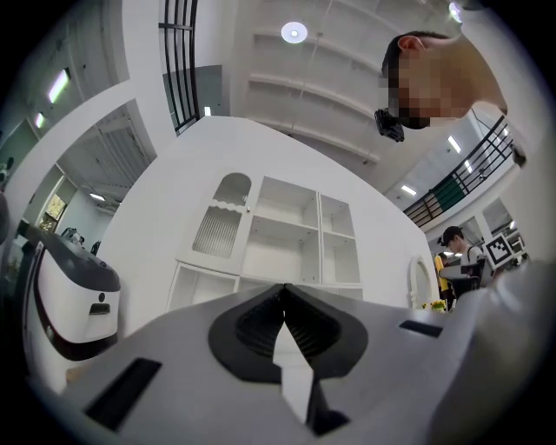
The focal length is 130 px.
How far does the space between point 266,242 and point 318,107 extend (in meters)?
5.204

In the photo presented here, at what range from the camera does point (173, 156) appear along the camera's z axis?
120.0cm

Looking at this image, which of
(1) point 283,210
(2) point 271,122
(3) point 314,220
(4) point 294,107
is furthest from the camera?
(2) point 271,122

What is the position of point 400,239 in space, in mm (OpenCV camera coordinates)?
(1473, 230, 1293)

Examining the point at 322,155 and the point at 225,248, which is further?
the point at 322,155

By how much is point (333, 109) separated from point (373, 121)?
1.631 m

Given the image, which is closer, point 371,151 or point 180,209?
point 180,209

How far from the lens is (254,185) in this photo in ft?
2.550

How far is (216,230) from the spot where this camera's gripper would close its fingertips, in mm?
582

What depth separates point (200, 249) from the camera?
0.531 m

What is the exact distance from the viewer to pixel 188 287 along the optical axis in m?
0.566

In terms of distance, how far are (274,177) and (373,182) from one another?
6.075m

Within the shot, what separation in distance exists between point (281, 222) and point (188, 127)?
2462mm

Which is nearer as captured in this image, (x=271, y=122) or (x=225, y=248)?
(x=225, y=248)

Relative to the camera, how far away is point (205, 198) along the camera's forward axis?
650 millimetres

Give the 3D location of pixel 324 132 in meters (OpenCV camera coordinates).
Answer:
(1.661, -3.463, 4.444)

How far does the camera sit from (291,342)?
64.5 centimetres

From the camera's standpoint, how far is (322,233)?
30.26 inches

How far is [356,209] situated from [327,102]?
15.146ft

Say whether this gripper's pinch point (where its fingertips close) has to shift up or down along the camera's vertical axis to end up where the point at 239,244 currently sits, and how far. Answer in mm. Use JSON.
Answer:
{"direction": "down", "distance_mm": 56}

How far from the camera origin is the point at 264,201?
105.1 centimetres

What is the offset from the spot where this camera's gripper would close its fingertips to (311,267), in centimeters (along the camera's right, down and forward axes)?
(16.5, 21.8, 62.5)

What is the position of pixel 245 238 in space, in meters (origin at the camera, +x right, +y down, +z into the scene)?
(-0.173, 0.084, 0.607)

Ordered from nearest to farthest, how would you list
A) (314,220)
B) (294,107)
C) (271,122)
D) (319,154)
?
(314,220) → (319,154) → (294,107) → (271,122)

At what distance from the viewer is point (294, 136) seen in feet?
15.090

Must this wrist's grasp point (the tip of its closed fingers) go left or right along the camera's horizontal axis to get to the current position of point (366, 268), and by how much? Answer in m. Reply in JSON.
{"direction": "right", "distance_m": 0.714}

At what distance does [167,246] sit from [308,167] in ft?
5.255
